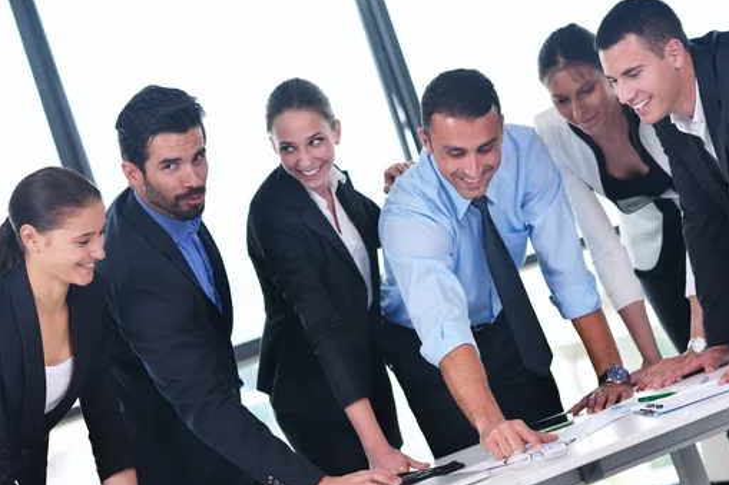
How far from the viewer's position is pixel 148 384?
2783 mm

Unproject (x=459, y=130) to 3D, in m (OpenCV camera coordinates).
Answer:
(0.22, -0.26, 2.54)

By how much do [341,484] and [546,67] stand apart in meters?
1.36

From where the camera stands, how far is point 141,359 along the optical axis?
273 cm

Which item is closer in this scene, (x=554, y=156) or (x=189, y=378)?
(x=189, y=378)

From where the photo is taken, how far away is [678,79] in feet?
8.35

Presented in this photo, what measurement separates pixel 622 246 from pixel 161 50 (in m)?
2.11

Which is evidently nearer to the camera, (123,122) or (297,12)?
(123,122)

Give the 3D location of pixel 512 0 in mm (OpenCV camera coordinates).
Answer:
(627, -1029, 4636)

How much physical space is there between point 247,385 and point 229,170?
0.84 m

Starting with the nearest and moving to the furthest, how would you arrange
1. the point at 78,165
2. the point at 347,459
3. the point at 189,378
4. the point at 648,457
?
the point at 648,457
the point at 189,378
the point at 347,459
the point at 78,165

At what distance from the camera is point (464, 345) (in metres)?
2.45

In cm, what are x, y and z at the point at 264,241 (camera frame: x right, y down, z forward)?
(-26, 0, 288)

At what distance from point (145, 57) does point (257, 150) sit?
0.56m

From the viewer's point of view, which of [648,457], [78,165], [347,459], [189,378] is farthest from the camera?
[78,165]

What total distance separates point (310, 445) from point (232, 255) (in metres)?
1.38

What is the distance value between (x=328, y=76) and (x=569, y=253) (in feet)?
6.48

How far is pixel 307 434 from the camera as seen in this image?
2958mm

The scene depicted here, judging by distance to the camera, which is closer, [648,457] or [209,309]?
[648,457]

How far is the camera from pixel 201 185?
266cm

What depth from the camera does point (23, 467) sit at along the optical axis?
2.43m

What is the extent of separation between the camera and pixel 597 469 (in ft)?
6.64

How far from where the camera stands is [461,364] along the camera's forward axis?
2.43 metres
